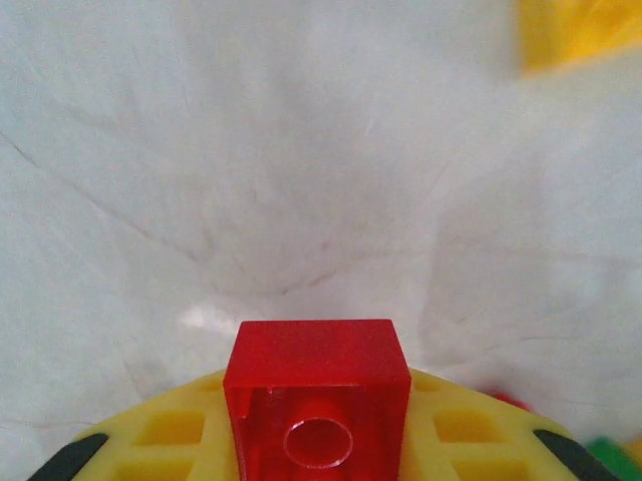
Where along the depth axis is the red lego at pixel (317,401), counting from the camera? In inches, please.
2.5 inches.

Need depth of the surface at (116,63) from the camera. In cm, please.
10.2 centimeters.

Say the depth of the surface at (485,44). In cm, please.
10.4 centimeters.

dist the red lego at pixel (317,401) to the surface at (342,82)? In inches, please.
3.2 inches.

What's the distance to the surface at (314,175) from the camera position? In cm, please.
11.1 centimeters.

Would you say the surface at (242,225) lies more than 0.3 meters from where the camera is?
No.

